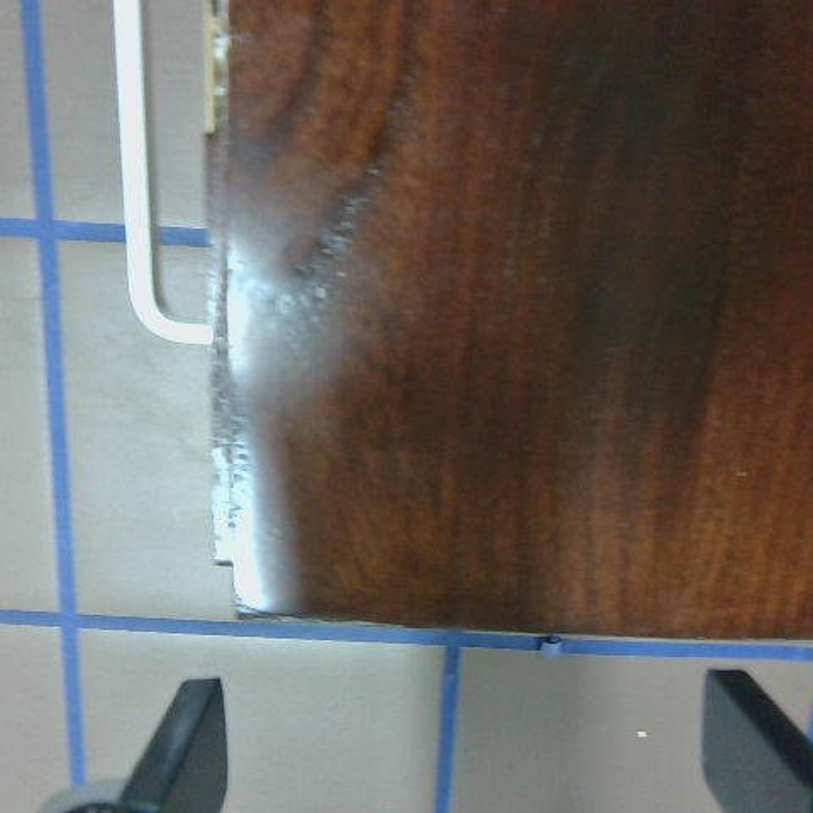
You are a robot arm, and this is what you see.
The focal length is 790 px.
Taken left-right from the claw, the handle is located 0.10 m to the left.
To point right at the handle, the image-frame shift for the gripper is up.
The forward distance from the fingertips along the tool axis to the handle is 0.13 m.
